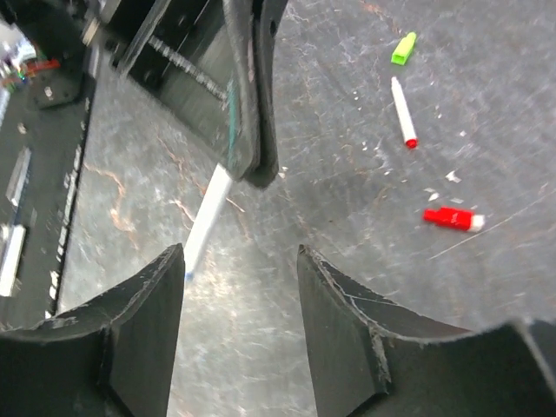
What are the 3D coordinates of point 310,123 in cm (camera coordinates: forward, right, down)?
(37.0, 3.1, -8.2)

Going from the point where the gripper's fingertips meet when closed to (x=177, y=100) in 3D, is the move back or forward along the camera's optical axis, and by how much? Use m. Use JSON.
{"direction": "forward", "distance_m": 0.024}

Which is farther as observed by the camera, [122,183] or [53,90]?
[53,90]

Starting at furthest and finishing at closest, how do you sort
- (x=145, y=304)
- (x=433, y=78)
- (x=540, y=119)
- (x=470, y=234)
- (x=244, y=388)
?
(x=433, y=78), (x=540, y=119), (x=470, y=234), (x=244, y=388), (x=145, y=304)

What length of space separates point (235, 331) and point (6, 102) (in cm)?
41.3

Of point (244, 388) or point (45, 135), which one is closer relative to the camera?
point (244, 388)

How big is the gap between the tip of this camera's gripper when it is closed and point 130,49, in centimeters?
10.9

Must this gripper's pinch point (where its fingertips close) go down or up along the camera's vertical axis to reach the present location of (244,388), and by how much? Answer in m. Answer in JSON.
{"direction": "down", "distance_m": 0.113}

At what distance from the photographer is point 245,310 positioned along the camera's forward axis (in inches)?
11.60

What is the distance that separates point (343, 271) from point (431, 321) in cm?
22.4

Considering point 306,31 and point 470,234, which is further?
point 306,31

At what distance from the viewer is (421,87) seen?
14.70 inches

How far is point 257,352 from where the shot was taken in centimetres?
28.0

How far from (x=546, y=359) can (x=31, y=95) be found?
0.53 metres

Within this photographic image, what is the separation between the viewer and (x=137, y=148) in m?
0.38

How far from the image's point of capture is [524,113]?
34.6 centimetres

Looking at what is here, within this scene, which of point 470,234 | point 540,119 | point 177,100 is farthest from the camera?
point 540,119

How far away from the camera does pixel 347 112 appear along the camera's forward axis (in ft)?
1.22

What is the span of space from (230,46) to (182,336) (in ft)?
0.72

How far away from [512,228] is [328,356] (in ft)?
0.87

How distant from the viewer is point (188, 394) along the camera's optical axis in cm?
27.1

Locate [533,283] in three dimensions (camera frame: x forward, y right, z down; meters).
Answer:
(0.281, 0.180, 0.053)

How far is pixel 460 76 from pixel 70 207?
1.319 ft

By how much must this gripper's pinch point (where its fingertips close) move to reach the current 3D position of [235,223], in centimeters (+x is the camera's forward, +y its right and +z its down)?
(18.1, -2.3, -0.4)

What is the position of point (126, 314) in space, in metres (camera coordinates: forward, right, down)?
(0.078, -0.033, 0.023)

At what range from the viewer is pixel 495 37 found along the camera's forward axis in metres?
0.39

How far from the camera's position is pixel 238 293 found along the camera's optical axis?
302mm
